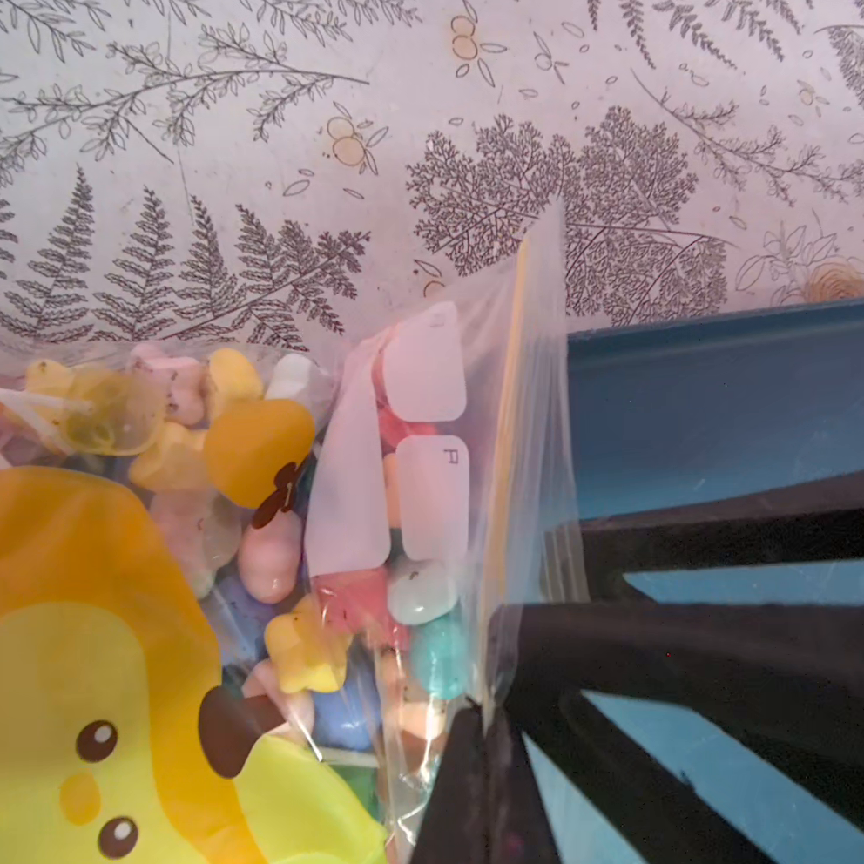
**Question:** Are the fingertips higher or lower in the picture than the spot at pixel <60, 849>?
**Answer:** higher

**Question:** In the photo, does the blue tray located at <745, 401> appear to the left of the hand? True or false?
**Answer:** false

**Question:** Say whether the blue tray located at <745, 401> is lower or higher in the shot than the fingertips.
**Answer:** higher

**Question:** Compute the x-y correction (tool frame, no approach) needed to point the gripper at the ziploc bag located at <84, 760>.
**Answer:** left: 80 mm; down: 24 mm

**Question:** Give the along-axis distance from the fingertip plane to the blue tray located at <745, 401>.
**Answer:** ~138 mm

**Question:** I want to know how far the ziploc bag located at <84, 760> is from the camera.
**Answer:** ~116 mm

